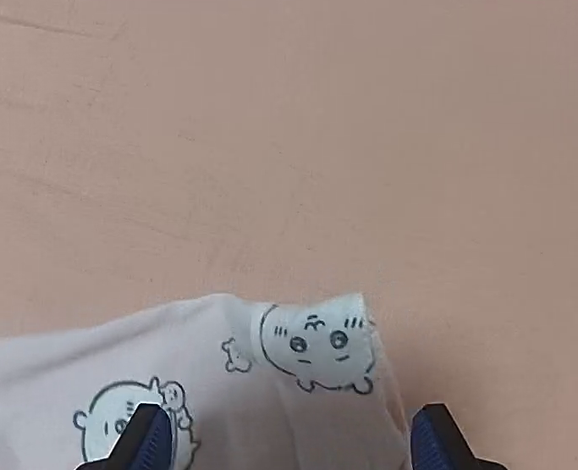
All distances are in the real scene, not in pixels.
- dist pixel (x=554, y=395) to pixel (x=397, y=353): 2.8 inches
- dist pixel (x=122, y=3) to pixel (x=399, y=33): 4.9 inches
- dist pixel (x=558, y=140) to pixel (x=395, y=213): 3.9 inches
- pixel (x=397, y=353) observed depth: 6.9 inches
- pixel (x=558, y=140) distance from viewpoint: 8.7 inches
